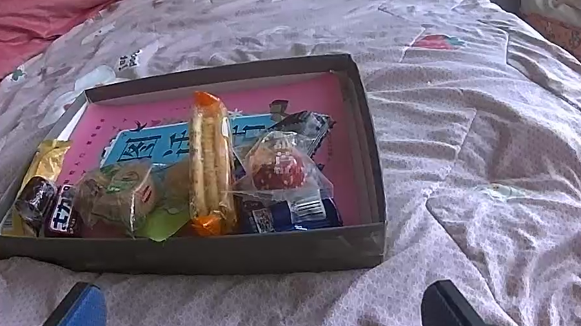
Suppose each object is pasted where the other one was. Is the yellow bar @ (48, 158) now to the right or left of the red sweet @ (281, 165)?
Right.
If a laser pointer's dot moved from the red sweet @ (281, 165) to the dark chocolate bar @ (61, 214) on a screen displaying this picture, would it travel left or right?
Left.
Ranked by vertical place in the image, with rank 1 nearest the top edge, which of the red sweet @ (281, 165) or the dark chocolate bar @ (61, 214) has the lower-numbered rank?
The red sweet.
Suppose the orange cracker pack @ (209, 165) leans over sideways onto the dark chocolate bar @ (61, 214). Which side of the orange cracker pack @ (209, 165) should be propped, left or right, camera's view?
Left.
